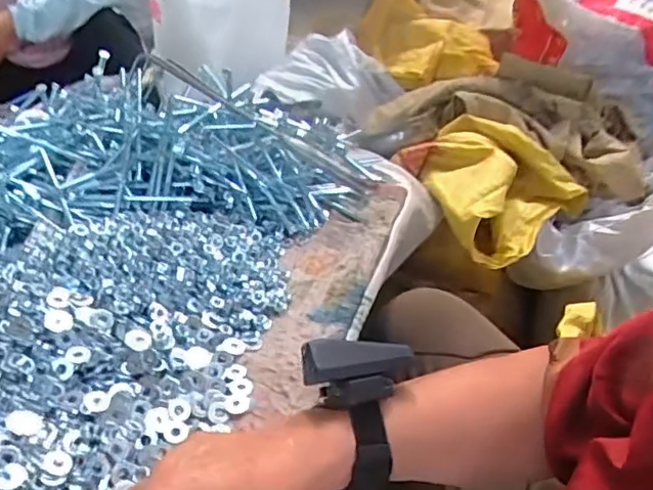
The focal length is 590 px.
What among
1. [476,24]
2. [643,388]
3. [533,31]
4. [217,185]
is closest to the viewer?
[643,388]

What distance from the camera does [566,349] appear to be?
15.94 inches

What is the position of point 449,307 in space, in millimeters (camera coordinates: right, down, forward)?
(139, 70, 670)

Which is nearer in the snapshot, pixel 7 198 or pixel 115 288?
pixel 115 288

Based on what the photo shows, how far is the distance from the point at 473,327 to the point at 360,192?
209 millimetres

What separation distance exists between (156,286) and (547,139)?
637 mm

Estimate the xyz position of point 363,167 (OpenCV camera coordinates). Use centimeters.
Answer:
(4.9, -10.1, 77.6)

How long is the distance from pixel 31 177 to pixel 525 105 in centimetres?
72.2

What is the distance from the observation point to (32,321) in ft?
1.623

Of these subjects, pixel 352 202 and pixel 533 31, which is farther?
pixel 533 31

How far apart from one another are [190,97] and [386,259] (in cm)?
31.5

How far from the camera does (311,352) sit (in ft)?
1.234

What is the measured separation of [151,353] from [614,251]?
0.651m

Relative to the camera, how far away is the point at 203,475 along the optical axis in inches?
13.98

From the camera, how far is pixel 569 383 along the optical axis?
0.375 meters

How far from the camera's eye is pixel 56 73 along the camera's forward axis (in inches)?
54.59

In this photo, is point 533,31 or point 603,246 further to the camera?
point 533,31

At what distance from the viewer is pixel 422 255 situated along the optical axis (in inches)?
34.63

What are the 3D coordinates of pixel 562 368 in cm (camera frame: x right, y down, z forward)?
(15.3, 8.0, 38.7)

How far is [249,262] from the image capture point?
24.05 inches

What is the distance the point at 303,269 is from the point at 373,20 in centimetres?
66.2

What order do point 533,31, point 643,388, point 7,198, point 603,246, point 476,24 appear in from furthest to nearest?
1. point 476,24
2. point 533,31
3. point 603,246
4. point 7,198
5. point 643,388

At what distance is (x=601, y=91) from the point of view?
1004 millimetres
